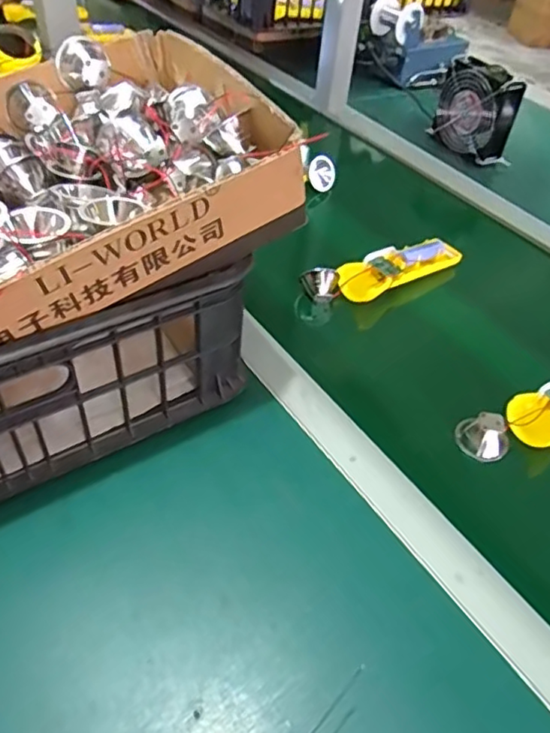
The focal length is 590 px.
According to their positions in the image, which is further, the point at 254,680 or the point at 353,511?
the point at 353,511

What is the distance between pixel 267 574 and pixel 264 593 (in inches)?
0.60

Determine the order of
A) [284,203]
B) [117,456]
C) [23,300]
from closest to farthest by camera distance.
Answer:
[23,300] → [284,203] → [117,456]

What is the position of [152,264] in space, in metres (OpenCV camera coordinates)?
(-0.080, -0.067, 0.386)

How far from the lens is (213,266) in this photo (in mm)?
421

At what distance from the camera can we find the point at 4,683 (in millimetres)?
363

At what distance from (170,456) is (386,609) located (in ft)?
0.66

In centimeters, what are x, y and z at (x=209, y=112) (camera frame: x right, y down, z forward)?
(-4.8, -18.7, 43.3)

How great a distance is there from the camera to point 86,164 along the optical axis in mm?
458

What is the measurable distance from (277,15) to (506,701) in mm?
1037

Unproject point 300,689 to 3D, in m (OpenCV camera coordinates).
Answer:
(0.015, 0.198, 0.360)

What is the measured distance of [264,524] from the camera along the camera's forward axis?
1.461 feet

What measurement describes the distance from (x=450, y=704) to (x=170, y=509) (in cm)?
22.8

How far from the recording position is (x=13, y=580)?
403 mm

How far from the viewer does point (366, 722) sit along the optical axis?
0.35 m

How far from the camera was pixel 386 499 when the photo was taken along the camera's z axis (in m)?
0.46

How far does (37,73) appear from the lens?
476 millimetres

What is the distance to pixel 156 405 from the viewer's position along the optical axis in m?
0.49

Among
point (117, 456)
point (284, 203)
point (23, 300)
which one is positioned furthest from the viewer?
point (117, 456)

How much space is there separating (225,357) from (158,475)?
0.11 metres

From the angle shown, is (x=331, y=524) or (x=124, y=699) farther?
(x=331, y=524)

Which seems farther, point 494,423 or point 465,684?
point 494,423

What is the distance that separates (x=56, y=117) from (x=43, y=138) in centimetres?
2.0
